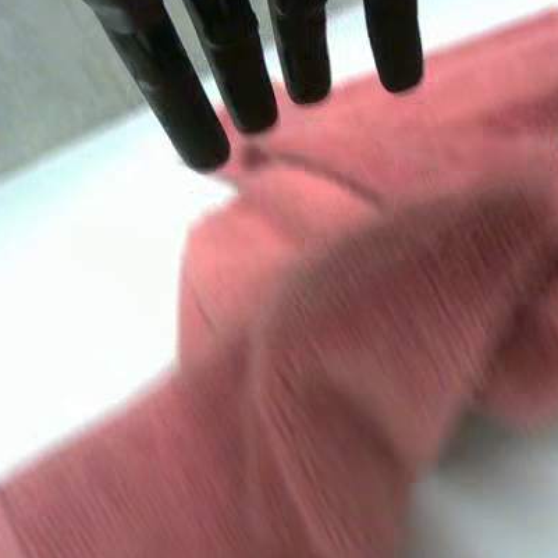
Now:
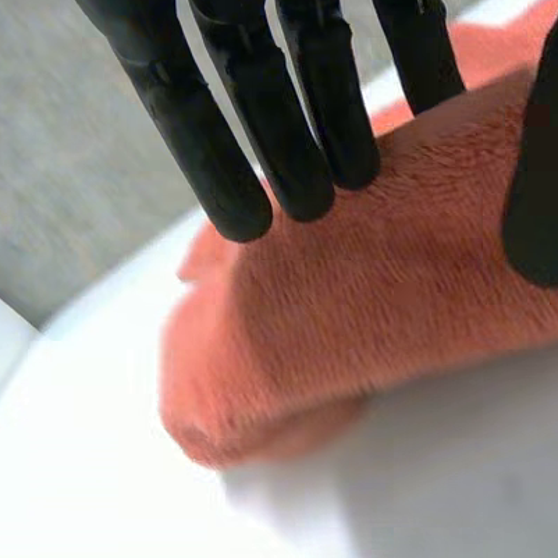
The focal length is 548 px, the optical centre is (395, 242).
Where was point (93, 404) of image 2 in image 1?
out of view
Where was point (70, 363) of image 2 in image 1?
out of view
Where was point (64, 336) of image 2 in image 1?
out of view
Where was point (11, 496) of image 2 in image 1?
out of view
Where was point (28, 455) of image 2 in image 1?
out of view
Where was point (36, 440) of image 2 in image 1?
out of view
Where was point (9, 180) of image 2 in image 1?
out of view
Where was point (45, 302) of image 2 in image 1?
out of view
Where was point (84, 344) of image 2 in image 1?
out of view
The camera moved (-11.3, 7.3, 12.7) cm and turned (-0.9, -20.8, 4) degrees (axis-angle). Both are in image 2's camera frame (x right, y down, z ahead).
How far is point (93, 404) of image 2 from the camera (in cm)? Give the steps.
Same point in image 1: out of view, so can't triangulate
Depth by eye ≈ 34.5 cm
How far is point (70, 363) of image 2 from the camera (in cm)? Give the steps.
Same point in image 1: out of view, so can't triangulate
Depth by eye ≈ 43.5 cm
